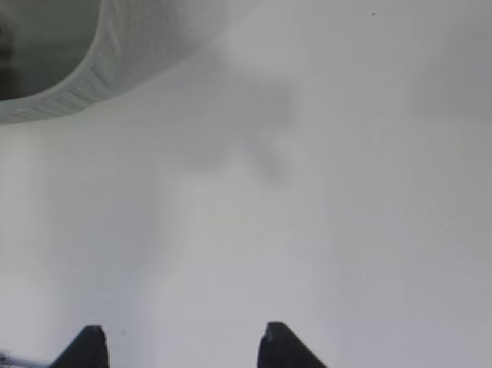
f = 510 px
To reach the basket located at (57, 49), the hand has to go left.
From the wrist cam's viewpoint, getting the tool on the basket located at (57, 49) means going up.
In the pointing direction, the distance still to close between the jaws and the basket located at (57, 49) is 8 in.
